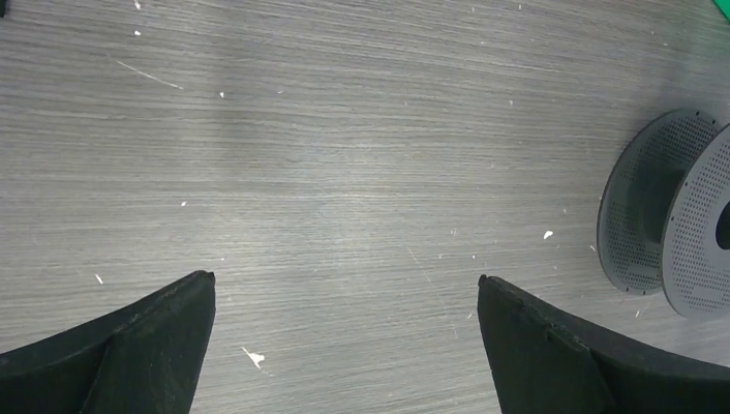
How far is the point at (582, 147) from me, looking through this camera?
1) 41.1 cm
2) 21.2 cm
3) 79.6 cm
1
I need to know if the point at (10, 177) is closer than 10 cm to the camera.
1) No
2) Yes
1
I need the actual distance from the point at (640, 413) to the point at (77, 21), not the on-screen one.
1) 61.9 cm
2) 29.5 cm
2
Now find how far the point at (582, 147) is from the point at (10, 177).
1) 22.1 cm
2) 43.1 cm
2
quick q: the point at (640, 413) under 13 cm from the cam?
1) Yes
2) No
1
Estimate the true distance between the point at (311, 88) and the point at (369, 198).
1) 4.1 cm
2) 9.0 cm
2
